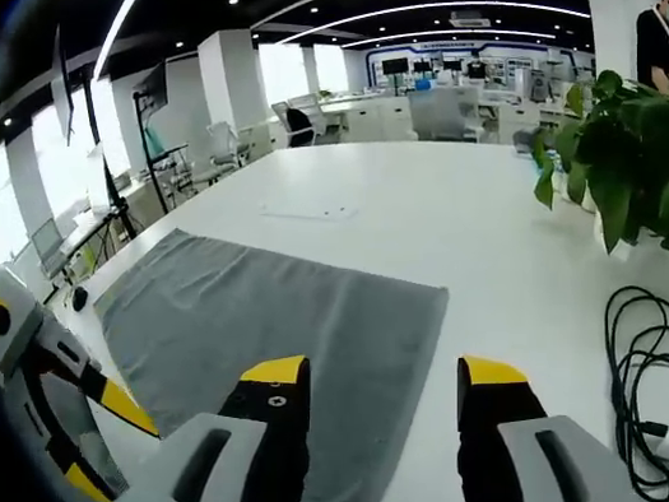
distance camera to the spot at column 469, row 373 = 82 millimetres.
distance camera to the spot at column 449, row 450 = 163 millimetres.
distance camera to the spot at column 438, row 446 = 169 millimetres.
